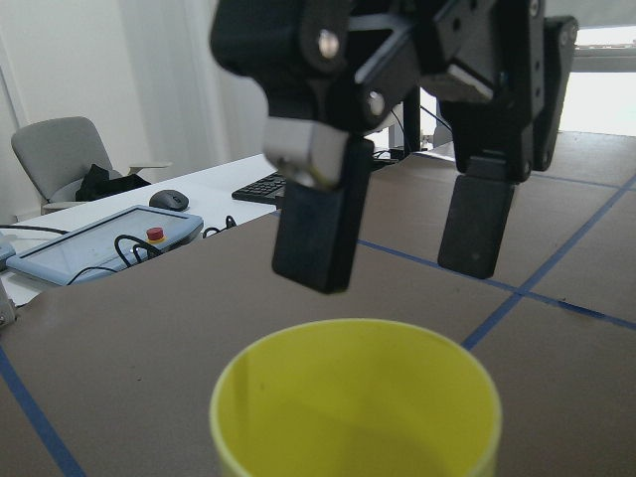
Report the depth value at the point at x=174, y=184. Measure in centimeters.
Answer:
That's 127.6cm.
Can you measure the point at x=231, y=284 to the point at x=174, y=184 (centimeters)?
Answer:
Around 82.7cm.
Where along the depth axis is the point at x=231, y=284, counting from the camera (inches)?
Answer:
Estimated at 21.0in.
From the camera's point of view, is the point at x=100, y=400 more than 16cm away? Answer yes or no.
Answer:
Yes
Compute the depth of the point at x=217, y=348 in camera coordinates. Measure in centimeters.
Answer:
Around 42.5cm.
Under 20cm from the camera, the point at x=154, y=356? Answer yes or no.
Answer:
No
